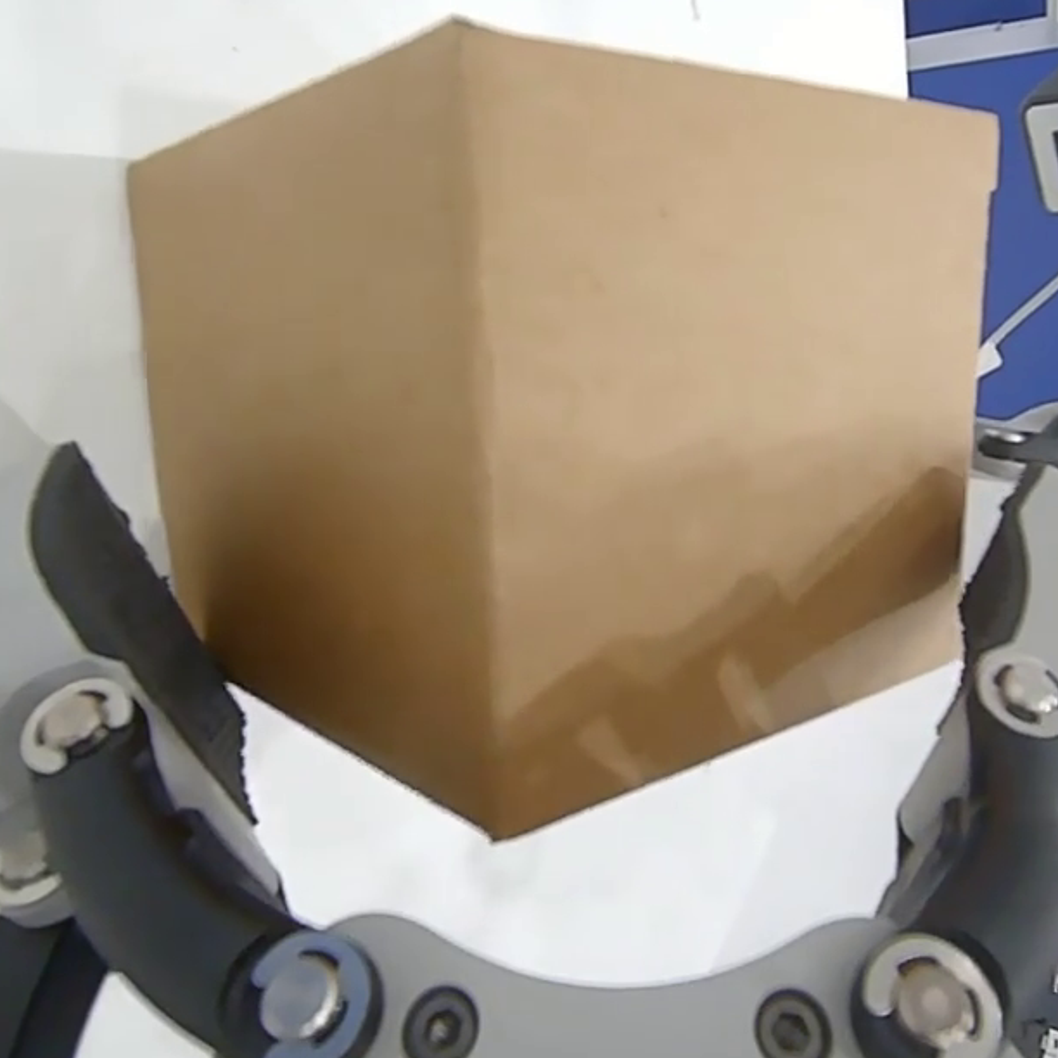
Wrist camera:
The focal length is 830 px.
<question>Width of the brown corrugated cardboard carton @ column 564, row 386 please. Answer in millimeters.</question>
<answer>Looks like 83 mm.</answer>
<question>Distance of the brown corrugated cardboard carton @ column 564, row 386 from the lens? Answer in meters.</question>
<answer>I'd estimate 0.087 m.</answer>
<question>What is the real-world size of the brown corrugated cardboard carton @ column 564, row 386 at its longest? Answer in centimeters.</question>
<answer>close to 12.6 cm</answer>
